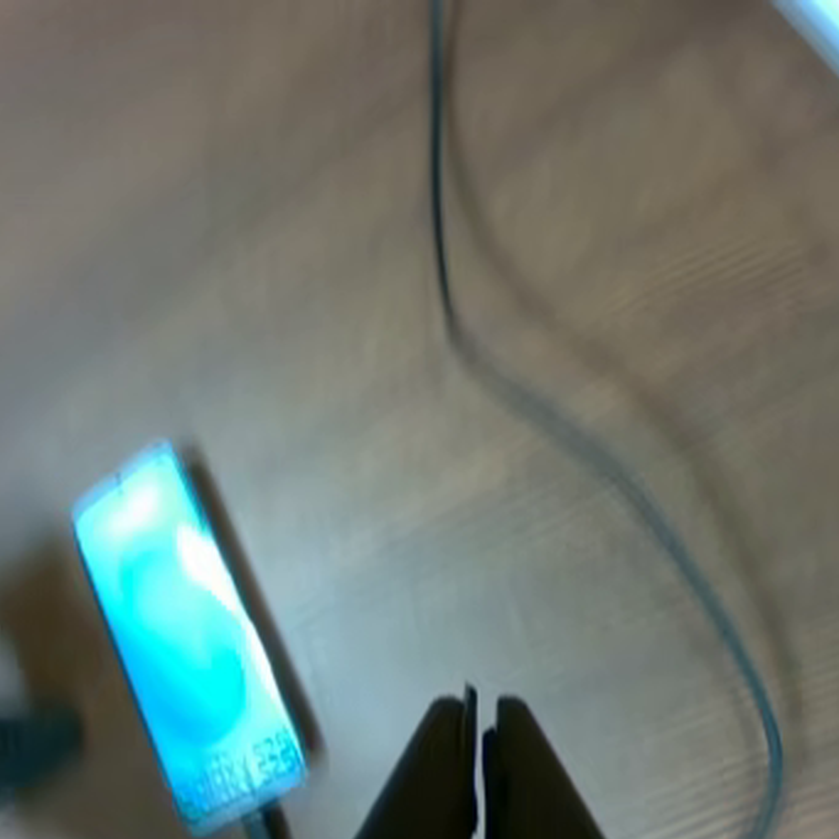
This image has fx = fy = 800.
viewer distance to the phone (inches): 13.3
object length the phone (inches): 6.2
